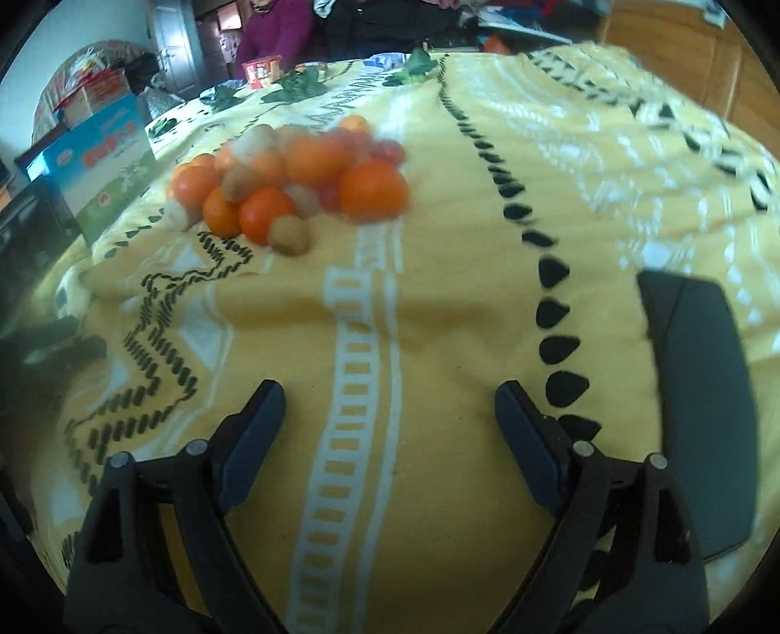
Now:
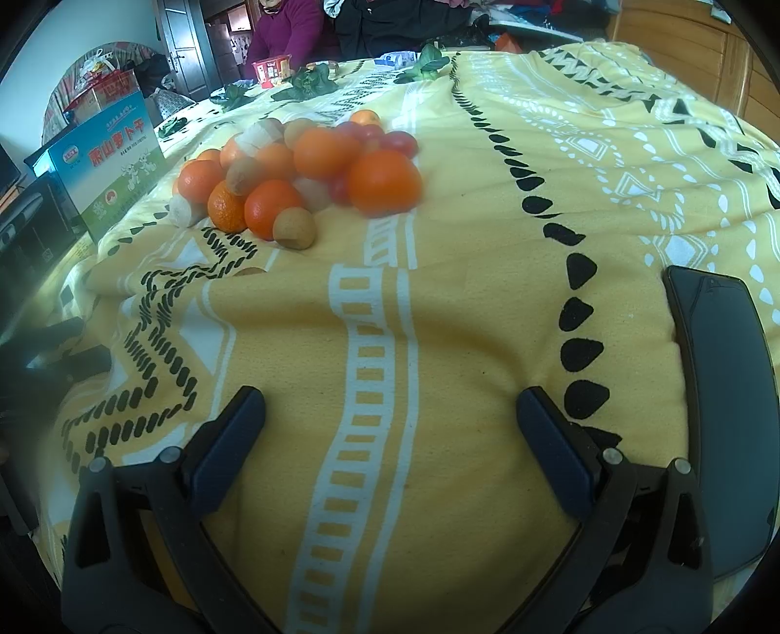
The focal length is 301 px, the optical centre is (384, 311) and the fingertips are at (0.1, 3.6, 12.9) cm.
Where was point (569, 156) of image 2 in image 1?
[551, 163]
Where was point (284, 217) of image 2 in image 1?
[279, 224]
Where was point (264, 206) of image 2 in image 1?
[258, 212]
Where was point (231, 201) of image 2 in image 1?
[226, 207]
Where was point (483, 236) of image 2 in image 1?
[465, 242]
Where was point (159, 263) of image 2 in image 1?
[157, 266]
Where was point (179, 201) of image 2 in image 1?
[173, 206]
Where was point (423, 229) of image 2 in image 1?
[409, 236]
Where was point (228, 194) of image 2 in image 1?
[224, 201]
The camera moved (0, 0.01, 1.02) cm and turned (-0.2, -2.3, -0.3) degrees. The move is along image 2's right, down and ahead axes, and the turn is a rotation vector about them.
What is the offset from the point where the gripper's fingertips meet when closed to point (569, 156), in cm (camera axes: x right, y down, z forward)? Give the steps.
Match in image 1: (551, 163)
Lens distortion: too large to triangulate
Estimated depth ≈ 19.1 cm
Right of the camera ≈ 15.4 cm
Down from the camera ≈ -12.9 cm
From the fingertips = (right, down, depth) − fingertips = (15.4, -12.9, 19.1) − (0.1, 3.6, 12.9) = (15.3, -16.5, 6.2) cm
Would closing now pinch that exact spot? no
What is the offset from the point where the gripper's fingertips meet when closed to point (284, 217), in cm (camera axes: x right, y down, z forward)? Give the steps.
Match in image 1: (279, 224)
Lens distortion: small
With the camera's turn undone = (279, 224) rotated by (0.2, 2.3, 0.3) degrees = (293, 223)
Disparity in x = 293 − 284 = 9 px, too small to triangulate
Estimated depth ≈ 16.3 cm
Right of the camera ≈ -5.9 cm
Down from the camera ≈ -5.5 cm
From the fingertips = (right, down, depth) − fingertips = (-5.9, -5.5, 16.3) − (0.1, 3.6, 12.9) = (-6.0, -9.1, 3.4) cm
Would closing now pinch that exact spot? no
